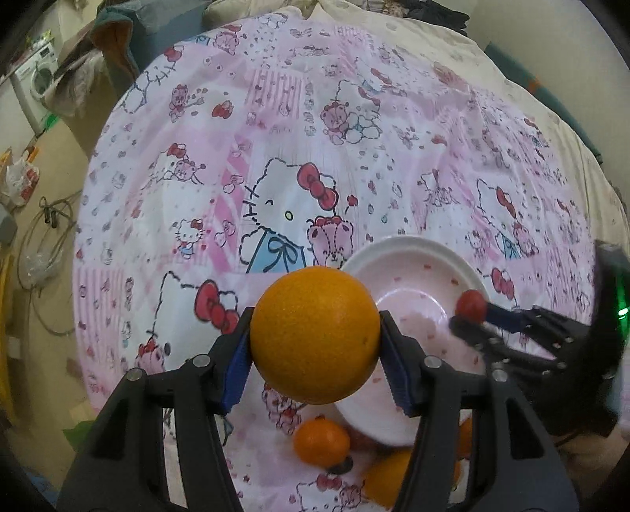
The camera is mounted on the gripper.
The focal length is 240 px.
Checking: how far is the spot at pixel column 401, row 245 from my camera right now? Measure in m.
0.229 metres.
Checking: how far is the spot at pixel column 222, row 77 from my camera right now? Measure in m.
0.256 metres.
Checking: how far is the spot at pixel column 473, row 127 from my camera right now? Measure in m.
0.354 metres.
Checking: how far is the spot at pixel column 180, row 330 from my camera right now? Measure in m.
0.151 metres.
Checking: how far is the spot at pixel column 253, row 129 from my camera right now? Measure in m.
0.263 metres.
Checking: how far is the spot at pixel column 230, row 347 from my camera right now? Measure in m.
0.084 metres.
